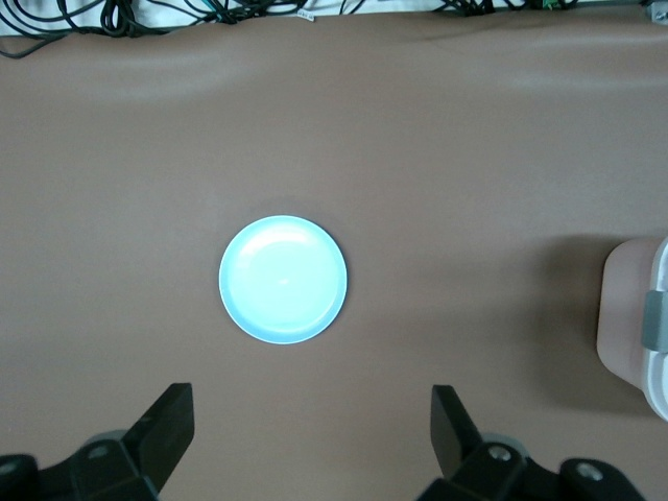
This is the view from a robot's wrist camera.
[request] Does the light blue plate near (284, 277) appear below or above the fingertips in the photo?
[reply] above
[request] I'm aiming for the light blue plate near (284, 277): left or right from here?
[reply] left
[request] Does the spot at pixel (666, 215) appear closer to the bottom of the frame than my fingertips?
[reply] no
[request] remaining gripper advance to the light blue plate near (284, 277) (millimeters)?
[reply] 430
